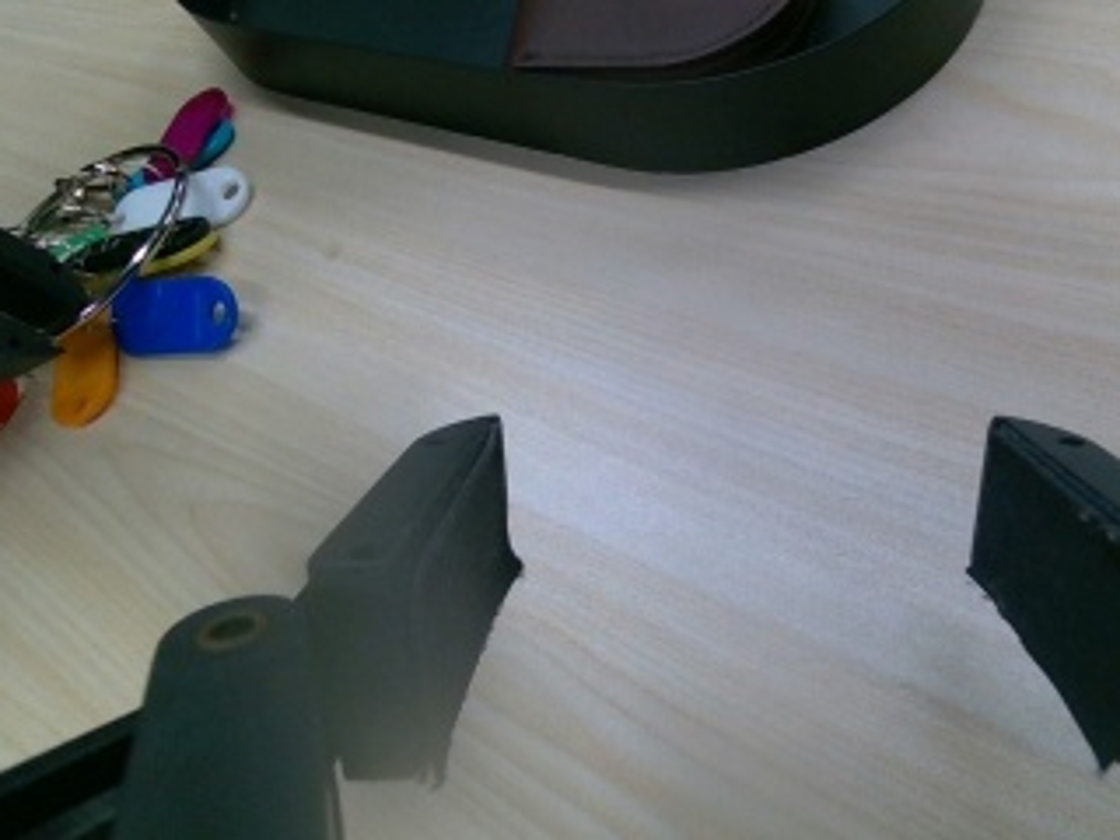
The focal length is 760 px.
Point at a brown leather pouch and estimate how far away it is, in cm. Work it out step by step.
Location: (642, 40)
Endpoints: (516, 40), (803, 40)
Apparent span = 803 − 516 = 287 px
Actual span ≈ 7.7 cm
Distance = focal length × actual span / apparent span = 760 × 7.7 / 287 = 20.4 cm
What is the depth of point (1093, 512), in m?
0.08
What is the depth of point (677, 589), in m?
0.15
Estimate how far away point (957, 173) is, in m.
0.18
